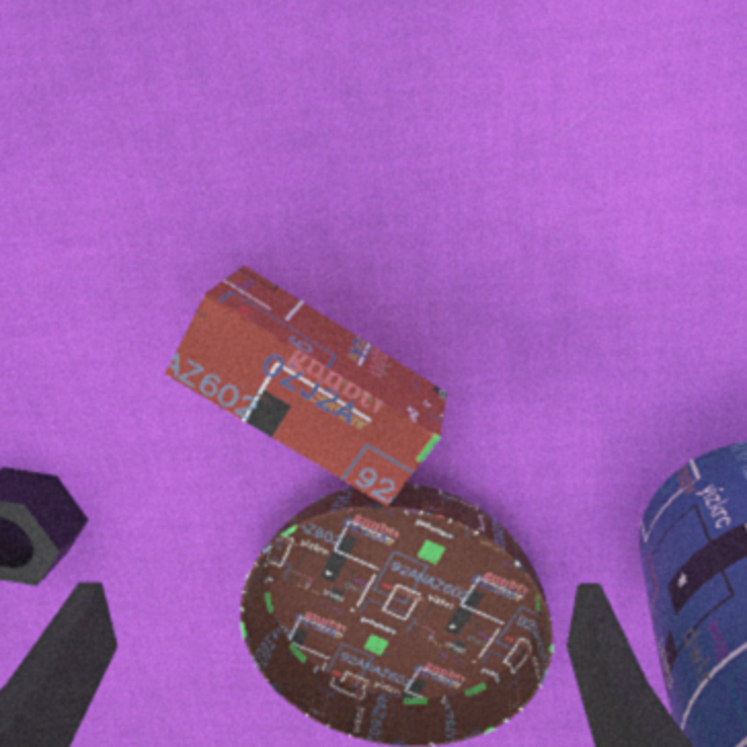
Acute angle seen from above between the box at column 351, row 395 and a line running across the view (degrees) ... 31
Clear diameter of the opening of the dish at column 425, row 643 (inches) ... 5
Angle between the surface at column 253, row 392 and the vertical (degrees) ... 90
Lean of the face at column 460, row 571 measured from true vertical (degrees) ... 90
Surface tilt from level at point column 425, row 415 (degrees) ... 89
